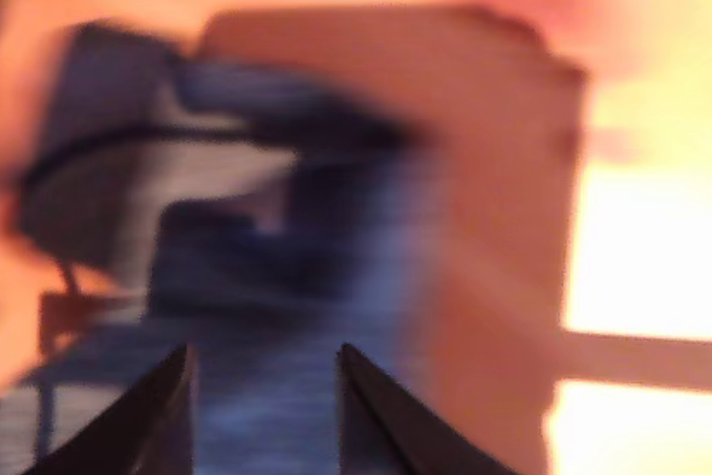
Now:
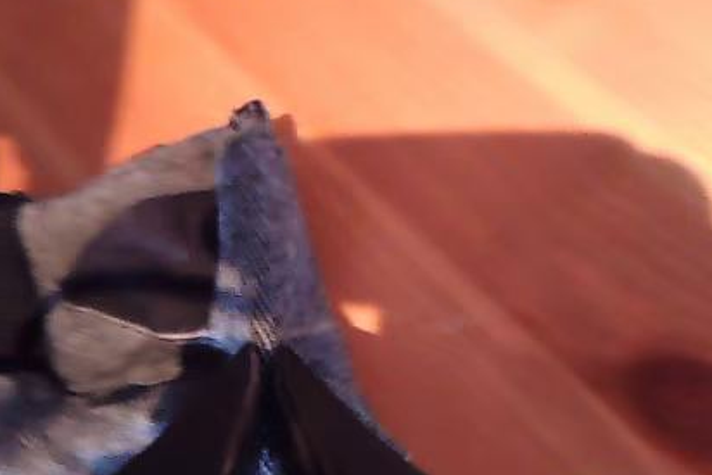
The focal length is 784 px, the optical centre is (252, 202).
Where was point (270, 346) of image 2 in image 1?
on the gripper
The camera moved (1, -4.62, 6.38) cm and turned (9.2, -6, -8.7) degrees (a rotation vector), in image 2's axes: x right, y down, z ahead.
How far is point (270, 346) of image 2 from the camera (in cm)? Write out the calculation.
Match in image 1: it moves with the camera, so can't triangulate
Depth ≈ 12.5 cm
